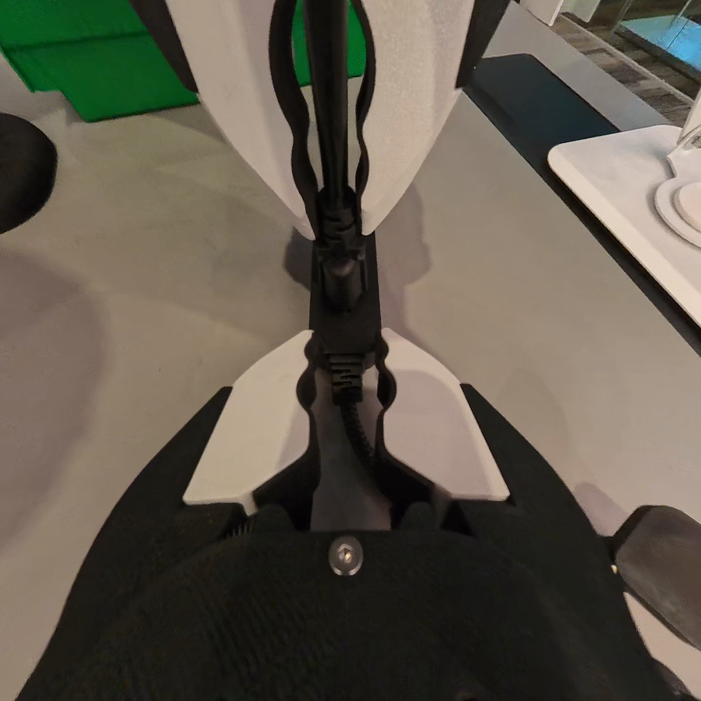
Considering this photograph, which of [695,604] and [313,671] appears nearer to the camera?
[313,671]

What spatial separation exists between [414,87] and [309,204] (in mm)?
45

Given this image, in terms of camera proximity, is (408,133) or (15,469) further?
(15,469)

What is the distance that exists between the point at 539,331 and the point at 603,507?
0.098 meters

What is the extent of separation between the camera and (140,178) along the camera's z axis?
0.748 ft

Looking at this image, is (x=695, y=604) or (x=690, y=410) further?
(x=690, y=410)

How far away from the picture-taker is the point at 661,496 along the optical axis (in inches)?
5.77

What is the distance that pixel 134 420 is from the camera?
152 millimetres

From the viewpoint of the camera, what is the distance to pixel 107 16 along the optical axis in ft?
0.673

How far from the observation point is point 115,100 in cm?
24.7

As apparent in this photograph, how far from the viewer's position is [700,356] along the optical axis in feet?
0.593

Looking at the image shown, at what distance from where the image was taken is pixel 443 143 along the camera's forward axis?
263 millimetres

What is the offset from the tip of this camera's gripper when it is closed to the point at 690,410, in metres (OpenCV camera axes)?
(0.193, 0.040, 0.020)

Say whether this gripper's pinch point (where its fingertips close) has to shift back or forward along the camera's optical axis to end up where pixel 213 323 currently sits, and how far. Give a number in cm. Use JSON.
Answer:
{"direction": "forward", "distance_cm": 3.2}

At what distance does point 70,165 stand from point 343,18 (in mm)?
286

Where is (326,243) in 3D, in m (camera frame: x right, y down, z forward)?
(-0.010, -0.044, 0.120)

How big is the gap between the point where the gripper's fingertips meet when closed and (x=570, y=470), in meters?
0.132

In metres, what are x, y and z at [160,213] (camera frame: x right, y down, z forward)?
(-0.138, -0.100, 0.214)

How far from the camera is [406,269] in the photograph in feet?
0.660

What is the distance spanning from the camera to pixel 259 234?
0.209 m

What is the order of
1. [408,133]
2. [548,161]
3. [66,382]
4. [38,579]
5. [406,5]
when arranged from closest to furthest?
1. [406,5]
2. [408,133]
3. [38,579]
4. [66,382]
5. [548,161]

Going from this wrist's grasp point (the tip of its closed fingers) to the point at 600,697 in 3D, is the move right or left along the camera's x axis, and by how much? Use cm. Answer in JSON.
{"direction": "right", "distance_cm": 3.2}

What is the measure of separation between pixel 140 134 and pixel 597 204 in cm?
38.0

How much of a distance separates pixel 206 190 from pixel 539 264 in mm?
251

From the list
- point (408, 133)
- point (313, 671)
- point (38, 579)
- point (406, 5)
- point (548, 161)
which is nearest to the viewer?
point (313, 671)

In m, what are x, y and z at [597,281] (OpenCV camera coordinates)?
(0.170, -0.048, 0.203)

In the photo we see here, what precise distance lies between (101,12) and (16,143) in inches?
4.29
